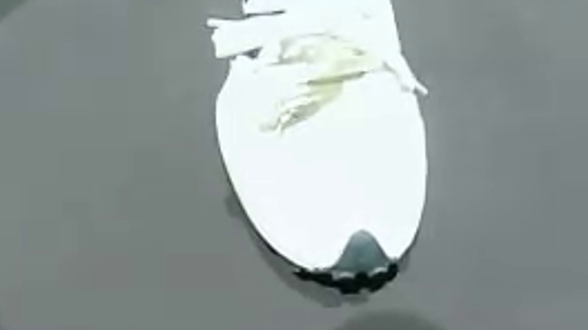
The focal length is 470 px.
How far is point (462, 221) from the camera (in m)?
0.259
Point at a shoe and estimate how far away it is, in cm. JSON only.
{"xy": [319, 114], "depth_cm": 20.4}
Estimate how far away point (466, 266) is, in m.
0.249
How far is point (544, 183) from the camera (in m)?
0.270
